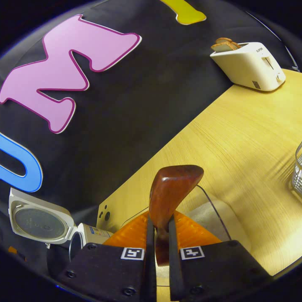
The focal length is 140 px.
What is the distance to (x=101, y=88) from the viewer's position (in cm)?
28.1

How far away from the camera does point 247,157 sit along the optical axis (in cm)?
21.7

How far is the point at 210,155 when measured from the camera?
0.990 ft

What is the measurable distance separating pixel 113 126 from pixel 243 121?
350 millimetres

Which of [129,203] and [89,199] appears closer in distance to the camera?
[129,203]

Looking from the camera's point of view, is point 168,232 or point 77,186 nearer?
point 168,232

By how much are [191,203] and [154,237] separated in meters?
0.201

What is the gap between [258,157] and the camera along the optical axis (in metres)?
0.195

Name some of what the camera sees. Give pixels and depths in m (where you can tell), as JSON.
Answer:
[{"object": "open cooker", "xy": [40, 222]}, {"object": "white toaster", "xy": [248, 63]}, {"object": "brown wooden spoon", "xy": [174, 188], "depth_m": 0.089}]

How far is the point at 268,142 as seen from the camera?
18.9 cm

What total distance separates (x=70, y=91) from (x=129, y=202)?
1.453 ft

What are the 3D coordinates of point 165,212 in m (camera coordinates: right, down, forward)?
(0.012, 0.057, 0.099)

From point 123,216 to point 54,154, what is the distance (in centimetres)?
34.1

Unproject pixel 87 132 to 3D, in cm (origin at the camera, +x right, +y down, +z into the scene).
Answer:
(-18.0, -6.1, 34.8)

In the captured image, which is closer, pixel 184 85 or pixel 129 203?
pixel 184 85

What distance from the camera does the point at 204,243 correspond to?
68 millimetres

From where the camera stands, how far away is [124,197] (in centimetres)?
49.8

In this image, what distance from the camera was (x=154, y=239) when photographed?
82 millimetres
